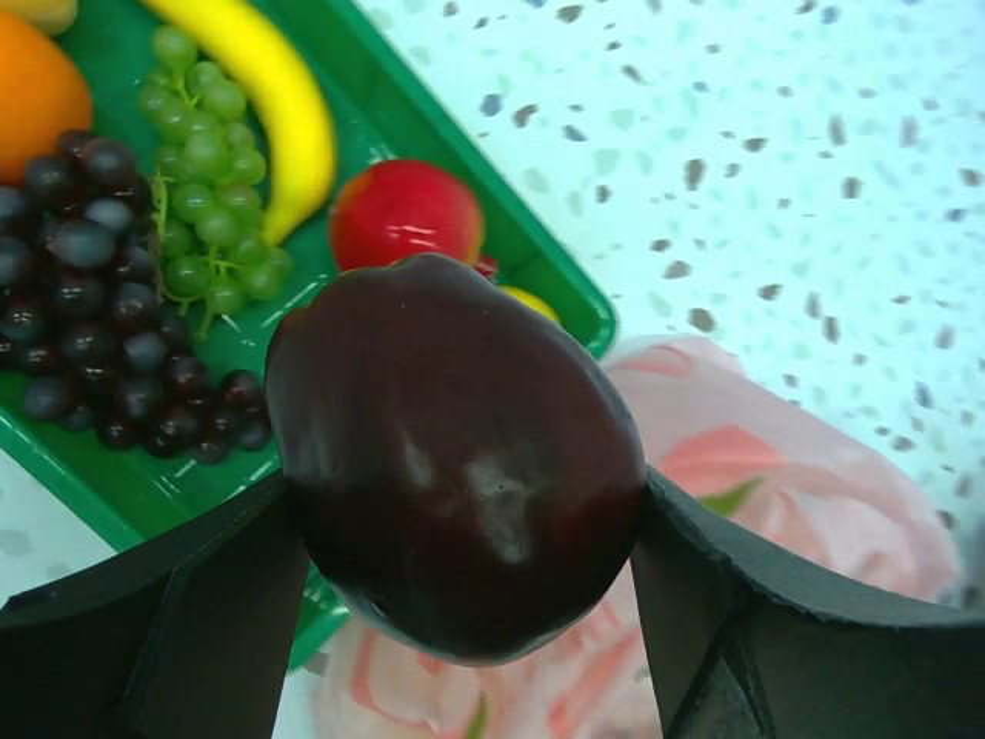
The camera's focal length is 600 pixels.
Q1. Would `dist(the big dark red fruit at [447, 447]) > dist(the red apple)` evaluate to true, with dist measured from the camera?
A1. no

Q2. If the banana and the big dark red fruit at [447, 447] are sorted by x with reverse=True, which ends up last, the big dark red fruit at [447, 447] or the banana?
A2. the banana

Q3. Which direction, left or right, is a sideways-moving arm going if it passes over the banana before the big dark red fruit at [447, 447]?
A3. right

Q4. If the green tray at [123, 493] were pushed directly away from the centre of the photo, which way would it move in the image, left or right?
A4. left

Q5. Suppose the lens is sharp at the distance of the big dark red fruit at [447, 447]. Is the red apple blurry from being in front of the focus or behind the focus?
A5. behind the focus

